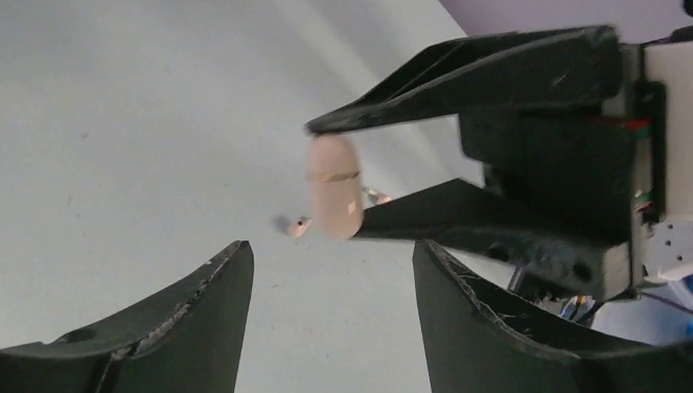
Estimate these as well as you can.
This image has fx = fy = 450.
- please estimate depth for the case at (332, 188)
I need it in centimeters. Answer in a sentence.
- It's roughly 18.3 cm from the lens.
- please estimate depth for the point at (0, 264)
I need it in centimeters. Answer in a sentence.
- It's roughly 31.7 cm from the lens.
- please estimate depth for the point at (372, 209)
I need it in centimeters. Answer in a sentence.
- It's roughly 22.4 cm from the lens.
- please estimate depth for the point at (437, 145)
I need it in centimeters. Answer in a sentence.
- It's roughly 62.0 cm from the lens.
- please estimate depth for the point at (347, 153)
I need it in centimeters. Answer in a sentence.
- It's roughly 18.7 cm from the lens.
